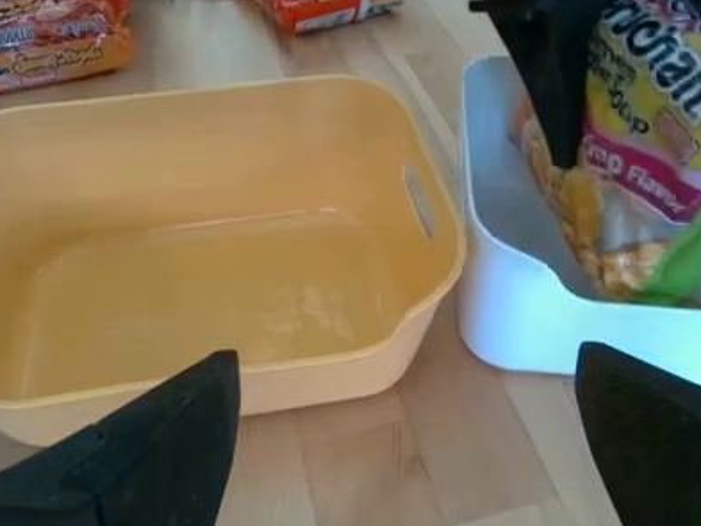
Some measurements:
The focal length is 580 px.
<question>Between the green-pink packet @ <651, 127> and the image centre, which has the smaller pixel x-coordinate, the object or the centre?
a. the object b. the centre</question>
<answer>b. the centre</answer>
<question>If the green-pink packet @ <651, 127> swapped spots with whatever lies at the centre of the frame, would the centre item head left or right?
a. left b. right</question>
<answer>b. right</answer>
